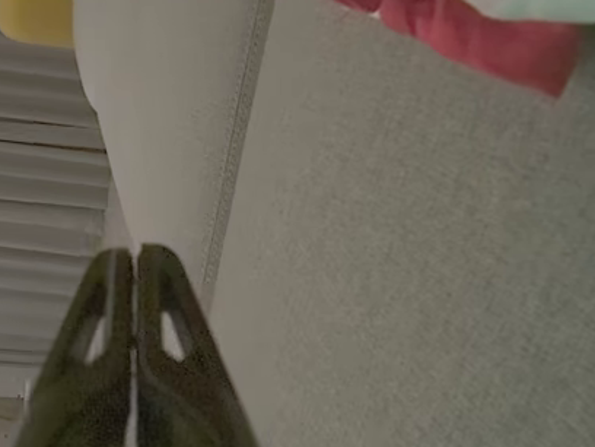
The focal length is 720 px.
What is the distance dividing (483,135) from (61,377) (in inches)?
5.89

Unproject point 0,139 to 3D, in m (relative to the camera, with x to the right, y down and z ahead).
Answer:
(-1.535, -0.442, 3.534)

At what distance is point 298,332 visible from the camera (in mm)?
289

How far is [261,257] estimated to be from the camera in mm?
344

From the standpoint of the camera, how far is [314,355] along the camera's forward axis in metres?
0.272

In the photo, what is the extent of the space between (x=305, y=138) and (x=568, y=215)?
0.148 m

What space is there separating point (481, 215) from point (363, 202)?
0.060 meters

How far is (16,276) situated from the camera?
3829 millimetres

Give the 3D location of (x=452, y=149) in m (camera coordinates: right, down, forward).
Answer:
(0.041, -0.020, 0.211)

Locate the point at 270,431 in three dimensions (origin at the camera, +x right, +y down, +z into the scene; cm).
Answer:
(-1.2, 8.6, 30.2)

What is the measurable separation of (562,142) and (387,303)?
3.04 inches

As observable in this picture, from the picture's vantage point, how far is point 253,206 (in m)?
0.376

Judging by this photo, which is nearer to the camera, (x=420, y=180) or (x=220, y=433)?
(x=220, y=433)

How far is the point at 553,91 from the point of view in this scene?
0.513 feet

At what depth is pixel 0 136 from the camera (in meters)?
3.528

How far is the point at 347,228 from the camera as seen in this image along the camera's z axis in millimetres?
261

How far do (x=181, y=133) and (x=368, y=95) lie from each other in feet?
1.357

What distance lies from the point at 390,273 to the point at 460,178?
41 mm

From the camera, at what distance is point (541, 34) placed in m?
0.151
